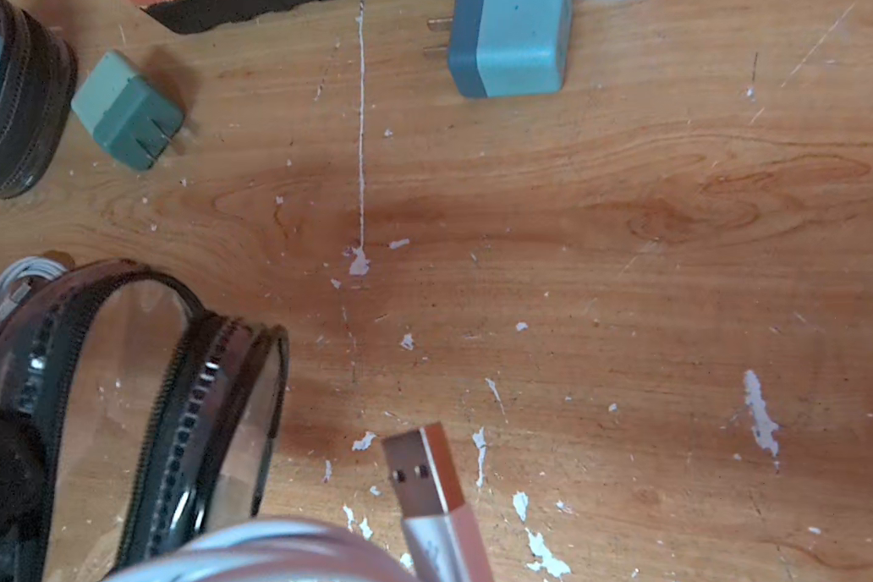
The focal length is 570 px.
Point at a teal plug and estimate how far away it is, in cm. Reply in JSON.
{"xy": [133, 122], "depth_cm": 29.3}
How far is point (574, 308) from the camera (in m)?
0.227
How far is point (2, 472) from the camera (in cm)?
12.2
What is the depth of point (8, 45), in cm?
31.5
